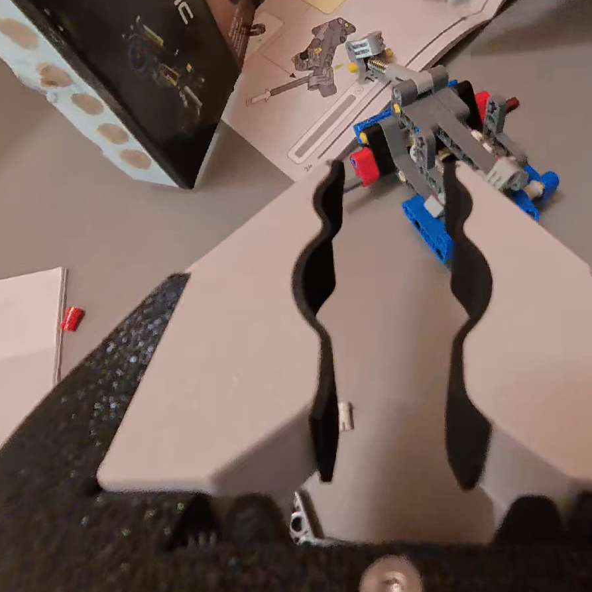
Would the surface at <291, 272> be more than 5 cm from the camera in this shot? Yes or no? -> Yes.
Tell me the distance from the viewpoint to the surface at <546, 291>. Answer in cm. Just the number. -> 8.6
Compare the depth of the surface at <128, 494> and the surface at <193, 130>. Which is farther? -> surface at <193, 130>
I want to know how far the surface at <236, 255> is from the camera. Answer in cm. Just the number. -> 10.3
